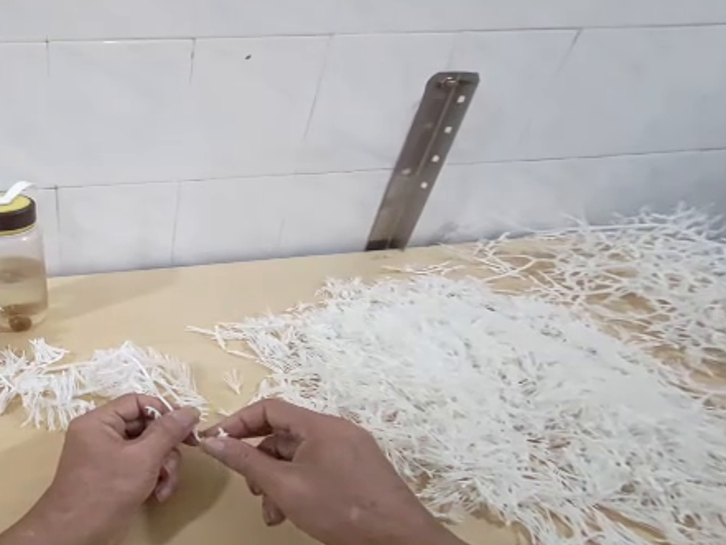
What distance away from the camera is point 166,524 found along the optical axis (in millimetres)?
351

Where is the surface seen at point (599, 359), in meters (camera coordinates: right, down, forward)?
(0.189, 0.104, 0.655)

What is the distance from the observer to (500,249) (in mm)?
905

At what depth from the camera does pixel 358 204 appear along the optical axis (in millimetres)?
785

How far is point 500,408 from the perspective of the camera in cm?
53.4

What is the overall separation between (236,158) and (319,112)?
0.111 metres

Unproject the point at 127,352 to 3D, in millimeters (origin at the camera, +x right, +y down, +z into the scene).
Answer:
(-169, 88, 396)

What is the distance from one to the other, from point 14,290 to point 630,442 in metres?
0.521

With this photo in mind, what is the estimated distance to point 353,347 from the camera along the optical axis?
53.8 centimetres

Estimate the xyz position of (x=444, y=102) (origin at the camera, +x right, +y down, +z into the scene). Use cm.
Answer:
(8.3, -25.9, 72.4)

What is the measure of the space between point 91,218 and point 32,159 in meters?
0.120

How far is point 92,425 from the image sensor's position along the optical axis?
1.060ft

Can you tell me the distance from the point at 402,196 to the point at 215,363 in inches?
16.61

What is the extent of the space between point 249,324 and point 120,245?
209mm

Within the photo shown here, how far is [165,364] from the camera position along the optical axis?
46.1 cm

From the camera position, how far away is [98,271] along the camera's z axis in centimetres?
62.8

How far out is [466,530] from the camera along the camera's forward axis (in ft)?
1.440

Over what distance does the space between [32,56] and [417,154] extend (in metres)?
0.496
